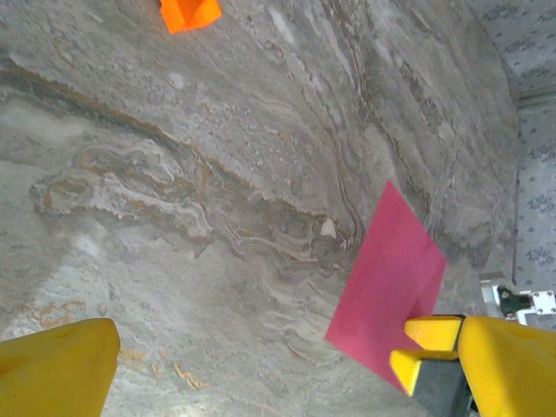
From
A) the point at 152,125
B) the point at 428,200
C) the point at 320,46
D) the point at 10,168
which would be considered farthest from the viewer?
the point at 428,200

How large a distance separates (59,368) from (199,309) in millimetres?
162

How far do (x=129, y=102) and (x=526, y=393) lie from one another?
218 millimetres

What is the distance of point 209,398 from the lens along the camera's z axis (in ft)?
0.768

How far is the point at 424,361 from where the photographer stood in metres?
0.292

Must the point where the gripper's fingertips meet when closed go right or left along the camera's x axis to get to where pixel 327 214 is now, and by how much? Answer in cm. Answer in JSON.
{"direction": "right", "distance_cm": 4.1}

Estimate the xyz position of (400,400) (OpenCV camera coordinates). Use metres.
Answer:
(0.141, 0.228, 0.401)

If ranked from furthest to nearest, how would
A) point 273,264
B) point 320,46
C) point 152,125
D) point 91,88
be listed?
point 320,46 > point 273,264 > point 152,125 > point 91,88

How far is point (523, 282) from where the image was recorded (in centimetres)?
73.7

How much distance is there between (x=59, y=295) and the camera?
6.95 inches

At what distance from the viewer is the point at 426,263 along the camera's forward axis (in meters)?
0.445

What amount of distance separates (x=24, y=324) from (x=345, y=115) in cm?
29.5

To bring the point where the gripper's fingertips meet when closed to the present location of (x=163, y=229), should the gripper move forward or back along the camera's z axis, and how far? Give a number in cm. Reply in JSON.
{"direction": "forward", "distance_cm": 12.1}

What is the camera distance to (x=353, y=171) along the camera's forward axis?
34.4 cm

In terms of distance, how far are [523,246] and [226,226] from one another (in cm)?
77.0

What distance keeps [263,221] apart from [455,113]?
404 mm

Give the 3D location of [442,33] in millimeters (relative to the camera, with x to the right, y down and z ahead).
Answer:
(233, -255, 490)

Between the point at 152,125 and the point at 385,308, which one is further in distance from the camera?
the point at 385,308

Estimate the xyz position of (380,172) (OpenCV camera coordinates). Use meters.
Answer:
(0.108, -0.040, 0.376)

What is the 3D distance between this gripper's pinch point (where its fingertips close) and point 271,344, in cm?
19.3

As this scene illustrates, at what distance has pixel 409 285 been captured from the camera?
0.417m

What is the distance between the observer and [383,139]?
1.253 ft

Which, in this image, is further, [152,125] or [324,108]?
[324,108]

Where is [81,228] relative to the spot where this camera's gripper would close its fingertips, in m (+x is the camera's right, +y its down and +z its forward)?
(-0.111, -0.025, 0.091)

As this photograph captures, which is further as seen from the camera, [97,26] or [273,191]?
[273,191]

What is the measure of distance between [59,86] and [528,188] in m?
0.891

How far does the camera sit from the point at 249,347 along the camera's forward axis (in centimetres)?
25.7
